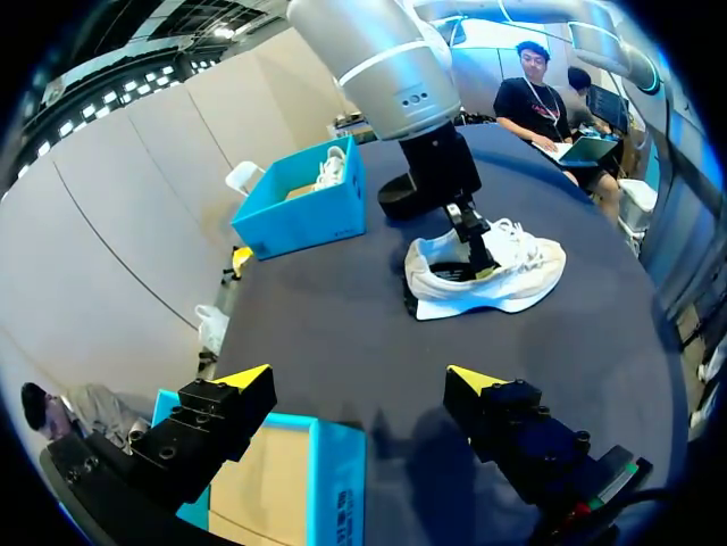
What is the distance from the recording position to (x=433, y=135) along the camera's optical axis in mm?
188

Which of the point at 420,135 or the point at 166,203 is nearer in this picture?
the point at 420,135

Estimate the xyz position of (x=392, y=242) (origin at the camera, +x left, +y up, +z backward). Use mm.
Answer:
(-67, 76, -502)

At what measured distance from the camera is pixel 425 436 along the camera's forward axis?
25.8cm

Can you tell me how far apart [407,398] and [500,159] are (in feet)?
2.41

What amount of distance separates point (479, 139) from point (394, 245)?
2.173 feet

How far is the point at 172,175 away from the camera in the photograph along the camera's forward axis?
135.3 centimetres

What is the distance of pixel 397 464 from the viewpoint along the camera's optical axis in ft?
0.79

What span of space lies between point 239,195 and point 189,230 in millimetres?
897

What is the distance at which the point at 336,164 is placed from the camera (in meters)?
0.61

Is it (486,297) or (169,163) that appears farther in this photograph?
(169,163)

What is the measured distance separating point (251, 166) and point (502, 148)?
1.85m

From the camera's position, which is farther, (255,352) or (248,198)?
(248,198)

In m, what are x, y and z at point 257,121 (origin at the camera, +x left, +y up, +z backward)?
(1.107, 1.685, -1.989)

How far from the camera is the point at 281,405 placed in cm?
34.2

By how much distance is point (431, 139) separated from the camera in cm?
19.2

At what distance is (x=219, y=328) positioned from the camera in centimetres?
141.4

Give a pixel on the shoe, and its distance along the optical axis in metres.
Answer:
(527, 280), 0.292 metres
